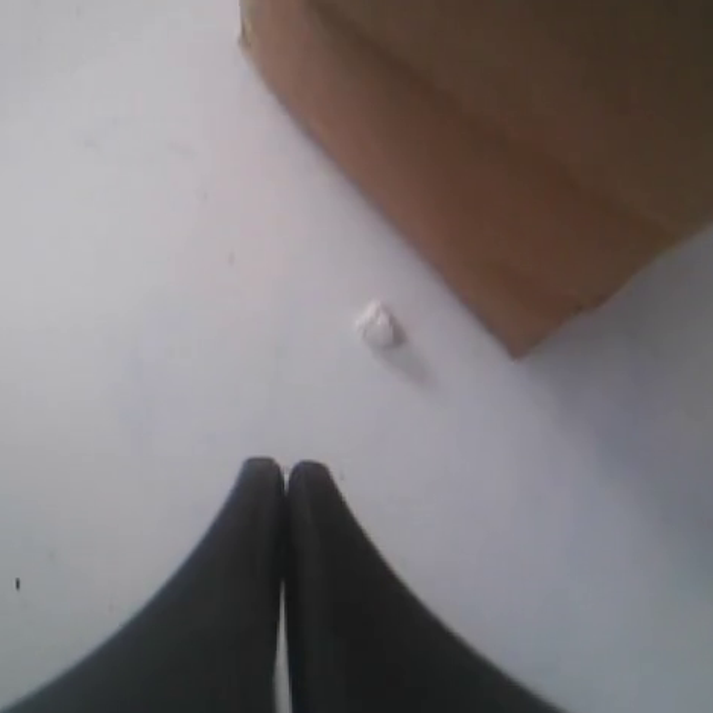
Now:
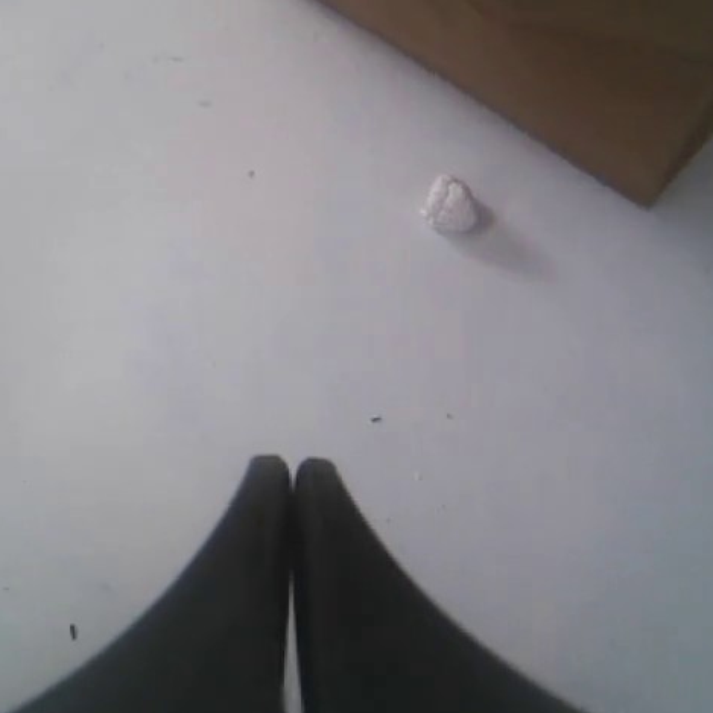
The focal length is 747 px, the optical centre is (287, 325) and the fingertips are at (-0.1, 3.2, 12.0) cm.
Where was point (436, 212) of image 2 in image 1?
[367, 329]
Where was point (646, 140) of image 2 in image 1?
[525, 321]
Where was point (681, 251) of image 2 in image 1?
[533, 399]
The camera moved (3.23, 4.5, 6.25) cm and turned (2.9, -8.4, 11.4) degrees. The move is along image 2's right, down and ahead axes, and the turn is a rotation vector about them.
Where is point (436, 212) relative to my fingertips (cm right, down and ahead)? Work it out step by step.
Match in image 1: (367, 329)
Lens distortion: small
Corrected for the turn = (367, 329) rotated by (-2.9, 8.4, -11.4) degrees = (483, 340)
Shift in y = 340 − 212 = 128 px
Pixels from centre = 340 − 325 = 15 px
Depth = (focal length × move down − pixels from centre × move ahead) / shift = (747 × 4.5 − 15 × 6.25) / 128 = (3361.5 − 93.75) / 128 = 3267.75 / 128 = 25.5 cm
Right of the camera = (x − centre x) × depth / focal length = (436 − 287) × 25.5 / 747 = 5.1 cm
Down from the camera = (y − centre y) × depth / focal length = (212 − 325) × 25.5 / 747 = -3.9 cm
From the fingertips = (right, down, depth) − fingertips = (5.1, -3.9, 25.5) − (-0.1, 3.2, 12.0) = (5.2, -7.1, 13.5) cm
Would the fingertips close on that exact spot? no
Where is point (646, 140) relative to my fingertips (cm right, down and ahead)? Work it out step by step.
Match in image 1: (525, 321)
Lens distortion: small
Corrected for the turn = (525, 321) rotated by (-2.9, 8.4, -11.4) degrees = (649, 298)
Shift in y = 298 − 140 = 158 px
Pixels from centre = 298 − 325 = -27 px
Depth = (focal length × move down − pixels from centre × move ahead) / shift = (747 × 4.5 − (-27) × 6.25) / 158 = (3361.5 − (-168.75)) / 158 = 3530.25 / 158 = 22.3 cm
Right of the camera = (x − centre x) × depth / focal length = (646 − 287) × 22.3 / 747 = 10.7 cm
Down from the camera = (y − centre y) × depth / focal length = (140 − 325) × 22.3 / 747 = -5.5 cm
From the fingertips = (right, down, depth) − fingertips = (10.7, -5.5, 22.3) − (-0.1, 3.2, 12.0) = (10.8, -8.7, 10.3) cm
Would the fingertips close on that exact spot? no
